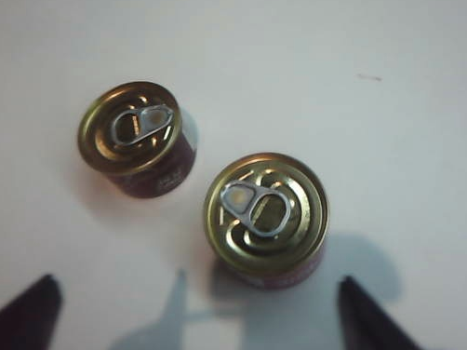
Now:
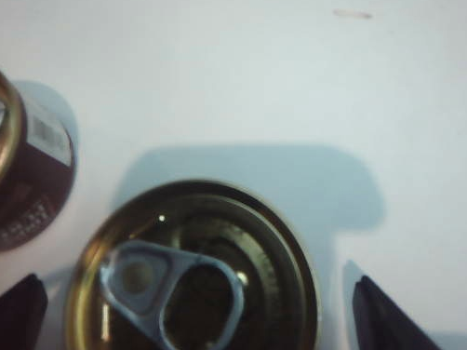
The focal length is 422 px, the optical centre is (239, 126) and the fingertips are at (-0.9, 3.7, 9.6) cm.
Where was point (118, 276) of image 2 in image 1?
[229, 196]
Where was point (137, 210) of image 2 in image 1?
[239, 166]
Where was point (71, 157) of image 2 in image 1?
[194, 148]
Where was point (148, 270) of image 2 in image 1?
[244, 194]
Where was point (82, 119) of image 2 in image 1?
[202, 128]
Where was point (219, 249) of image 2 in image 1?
[280, 187]
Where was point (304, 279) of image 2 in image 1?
[322, 204]
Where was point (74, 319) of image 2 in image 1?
[206, 213]
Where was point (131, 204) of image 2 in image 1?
[237, 162]
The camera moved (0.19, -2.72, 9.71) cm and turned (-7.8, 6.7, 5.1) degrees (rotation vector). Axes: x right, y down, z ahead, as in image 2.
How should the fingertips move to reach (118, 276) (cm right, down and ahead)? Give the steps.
In image 1: (229, 196)
Lens distortion: small
With the camera's turn undone = (229, 196) rotated by (7.8, -6.7, -5.1) degrees = (183, 141)
Shift in y = 141 − 276 = -135 px
Pixels from centre = 141 − 126 = 15 px
Depth = (focal length × move down − pixels from centre × move ahead) / shift = (422 × (-2.72) − 15 × 9.71) / (-135) = (-1147.84 − 145.65) / (-135) = -1293.49 / (-135) = 9.6 cm
Right of the camera = (x − centre x) × depth / focal length = (118 − 239) × 9.6 / 422 = -2.8 cm
Down from the camera = (y − centre y) × depth / focal length = (276 − 126) × 9.6 / 422 = 3.4 cm
Offset = (right, down, depth) − fingertips = (-2.8, 3.4, 9.6) − (-0.9, 3.7, 9.6) = (-1.9, -0.3, 0.0) cm
Would the fingertips close on that exact spot? yes
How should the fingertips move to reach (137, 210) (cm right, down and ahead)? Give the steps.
In image 1: (239, 166)
Lens distortion: small
With the camera's turn undone = (239, 166) rotated by (7.8, -6.7, -5.1) degrees = (191, 111)
Shift in y = 111 − 210 = -99 px
Pixels from centre = 111 − 126 = -15 px
Depth = (focal length × move down − pixels from centre × move ahead) / shift = (422 × (-2.72) − (-15) × 9.71) / (-99) = (-1147.84 − (-145.65)) / (-99) = -1002.19 / (-99) = 10.1 cm
Right of the camera = (x − centre x) × depth / focal length = (137 − 239) × 10.1 / 422 = -2.4 cm
Down from the camera = (y − centre y) × depth / focal length = (210 − 126) × 10.1 / 422 = 2.0 cm
Offset = (right, down, depth) − fingertips = (-2.4, 2.0, 10.1) − (-0.9, 3.7, 9.6) = (-1.5, -1.7, 0.5) cm
Would the fingertips close on that exact spot? maybe
